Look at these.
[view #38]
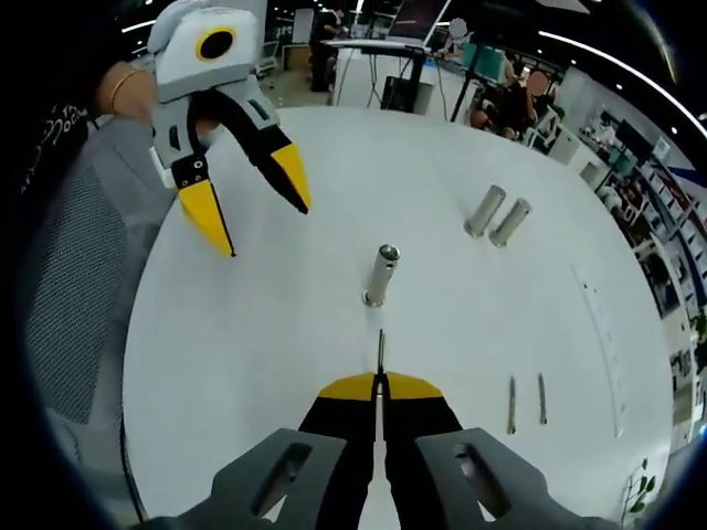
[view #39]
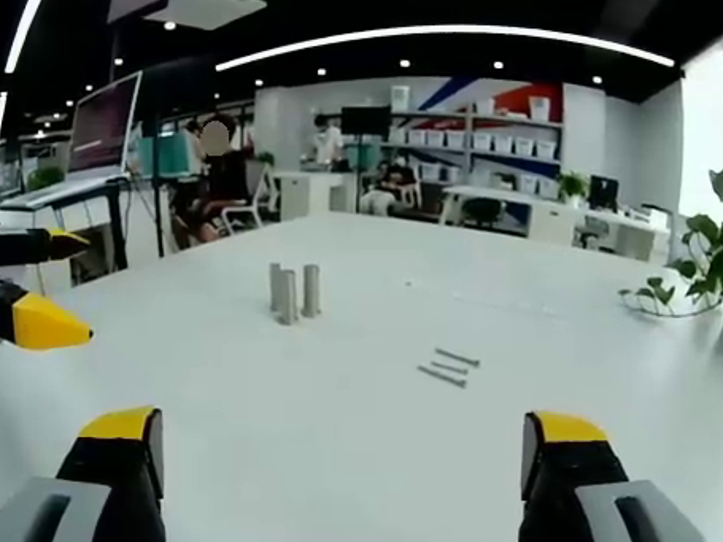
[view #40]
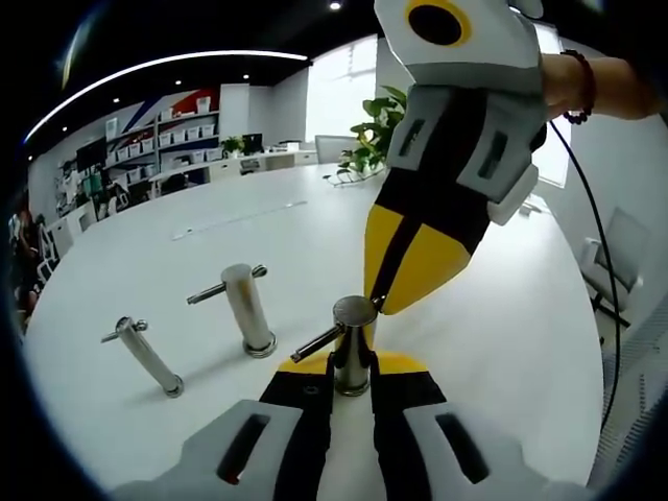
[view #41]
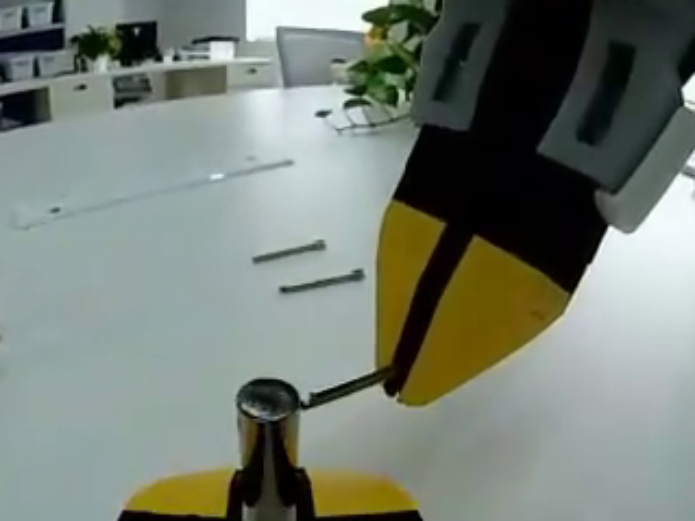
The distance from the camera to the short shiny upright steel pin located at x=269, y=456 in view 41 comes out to 9.3 cm.
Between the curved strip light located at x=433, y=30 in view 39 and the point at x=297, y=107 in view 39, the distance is 343.4 cm.
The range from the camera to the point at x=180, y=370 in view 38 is 12.9 cm.
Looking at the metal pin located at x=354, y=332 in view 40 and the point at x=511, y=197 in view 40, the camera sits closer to the point at x=511, y=197 in view 40.
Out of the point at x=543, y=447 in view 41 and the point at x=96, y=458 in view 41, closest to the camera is the point at x=96, y=458 in view 41.
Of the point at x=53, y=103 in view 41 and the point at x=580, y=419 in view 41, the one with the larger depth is the point at x=53, y=103 in view 41.
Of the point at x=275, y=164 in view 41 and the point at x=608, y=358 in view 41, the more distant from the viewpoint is the point at x=275, y=164 in view 41.
